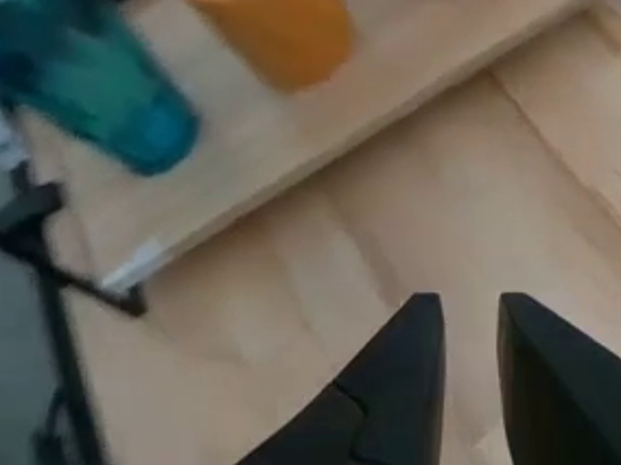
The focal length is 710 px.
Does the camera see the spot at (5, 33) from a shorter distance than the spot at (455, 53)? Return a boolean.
true
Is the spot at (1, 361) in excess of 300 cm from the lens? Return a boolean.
false
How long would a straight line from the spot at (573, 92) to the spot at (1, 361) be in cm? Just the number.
147.4
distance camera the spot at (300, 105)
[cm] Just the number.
46.0
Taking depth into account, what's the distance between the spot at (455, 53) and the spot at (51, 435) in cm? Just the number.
33.6
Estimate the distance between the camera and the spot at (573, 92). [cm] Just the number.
43.5
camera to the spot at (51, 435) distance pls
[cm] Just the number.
45.2
